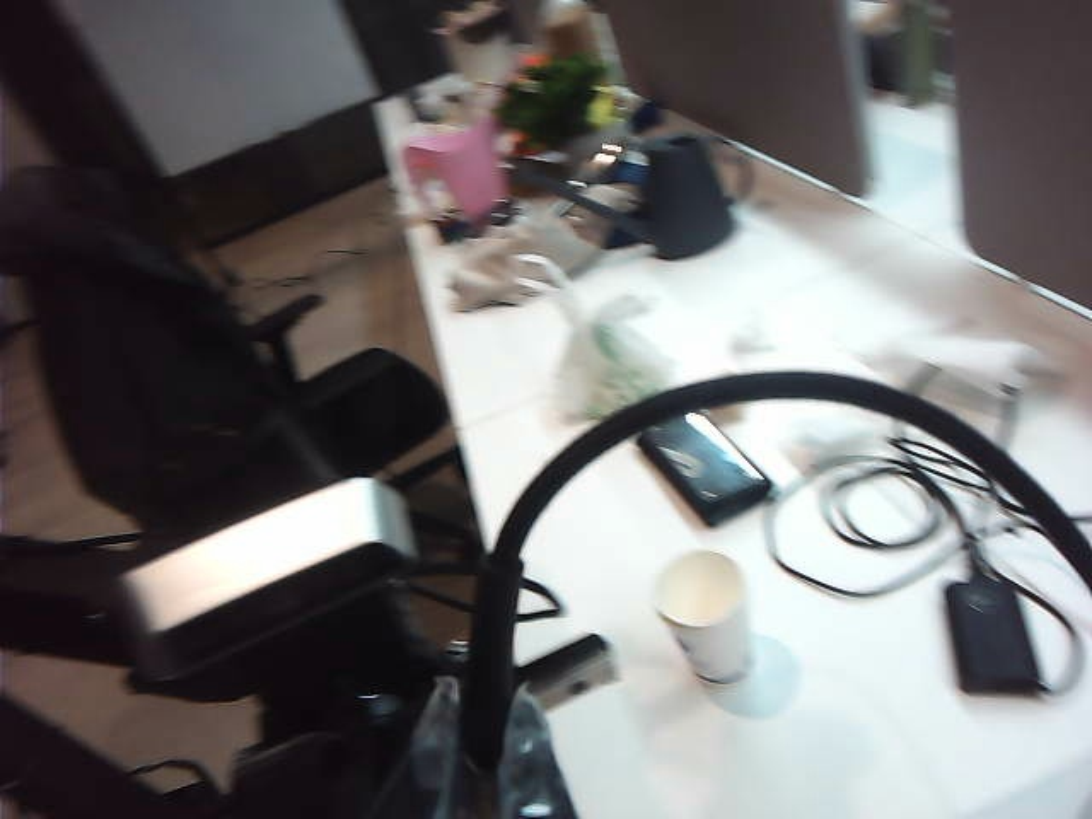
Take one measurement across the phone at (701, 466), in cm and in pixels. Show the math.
Actual size ≈ 8.4 cm
Endpoints: (675, 491), (731, 440)
Size in the image = √((731 − 675)² + (491 − 440)²) = 76 px
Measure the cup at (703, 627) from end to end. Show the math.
Actual size ≈ 10.3 cm
Endpoints: (696, 551), (709, 682)
Size in the image = √((709 − 696)² + (682 − 551)²) = 132 px
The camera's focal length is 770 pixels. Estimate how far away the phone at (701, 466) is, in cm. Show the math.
Depth = focal length × actual size / size in the image = 770 × 8.4 / 76 = 85.1 cm
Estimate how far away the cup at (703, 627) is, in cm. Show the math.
Depth = focal length × actual size / size in the image = 770 × 10.3 / 132 = 60.1 cm
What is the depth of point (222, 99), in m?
3.73
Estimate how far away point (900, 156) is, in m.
1.32
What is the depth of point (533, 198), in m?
1.57
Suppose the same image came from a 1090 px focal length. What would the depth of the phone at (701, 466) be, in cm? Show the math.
Depth = focal length × actual size / size in the image = 1090 × 8.4 / 76 = 120.5 cm
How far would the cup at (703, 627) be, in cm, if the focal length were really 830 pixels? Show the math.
Depth = focal length × actual size / size in the image = 830 × 10.3 / 132 = 64.8 cm
